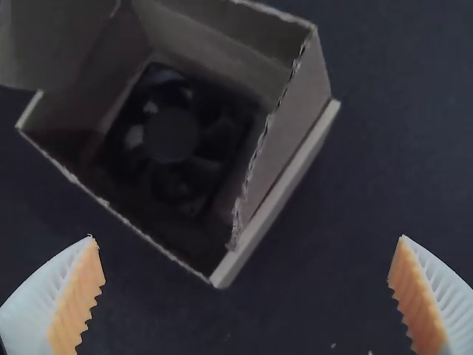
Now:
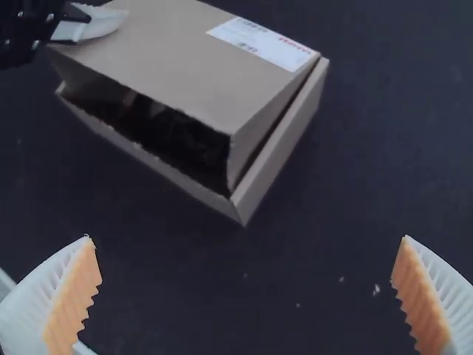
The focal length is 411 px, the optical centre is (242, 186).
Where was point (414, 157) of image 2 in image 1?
[428, 206]
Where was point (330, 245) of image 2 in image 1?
[327, 306]
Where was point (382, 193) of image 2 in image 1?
[389, 247]
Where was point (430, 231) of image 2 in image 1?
hidden
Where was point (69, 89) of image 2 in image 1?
[33, 122]
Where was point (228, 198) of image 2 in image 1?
[207, 277]
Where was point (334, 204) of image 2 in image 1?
[334, 260]
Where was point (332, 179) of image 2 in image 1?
[334, 231]
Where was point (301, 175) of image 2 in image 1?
[299, 225]
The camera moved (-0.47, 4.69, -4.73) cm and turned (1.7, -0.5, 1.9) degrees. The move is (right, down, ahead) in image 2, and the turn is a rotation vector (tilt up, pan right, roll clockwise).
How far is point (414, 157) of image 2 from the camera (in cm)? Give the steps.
Same point in image 1: (428, 206)
Lens distortion: too large to triangulate
Depth: about 34.8 cm
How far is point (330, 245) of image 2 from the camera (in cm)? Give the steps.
Same point in image 1: (327, 306)
Lens distortion: too large to triangulate
Depth: about 33.4 cm
